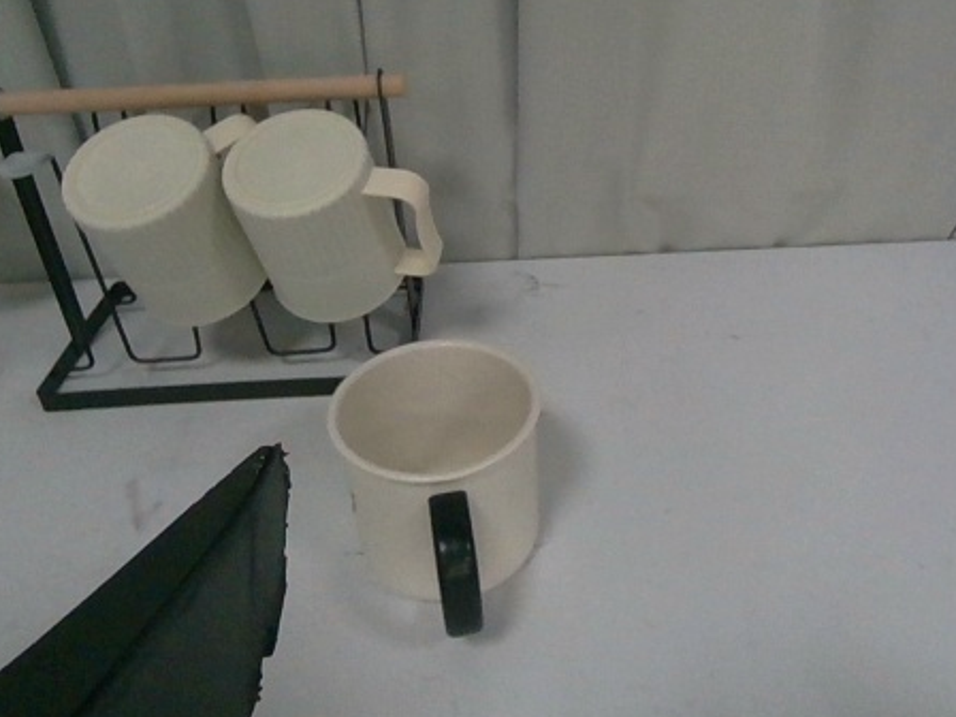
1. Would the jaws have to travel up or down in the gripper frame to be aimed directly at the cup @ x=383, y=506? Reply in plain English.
For pointing at the cup @ x=383, y=506, the required vertical shift in the gripper frame is down.
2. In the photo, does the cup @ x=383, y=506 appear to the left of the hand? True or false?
True.
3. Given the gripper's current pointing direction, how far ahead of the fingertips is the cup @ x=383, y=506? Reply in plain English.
The forward offset of the cup @ x=383, y=506 from the gripper's fingertips along the gripper's pointing direction is 17.8 centimetres.
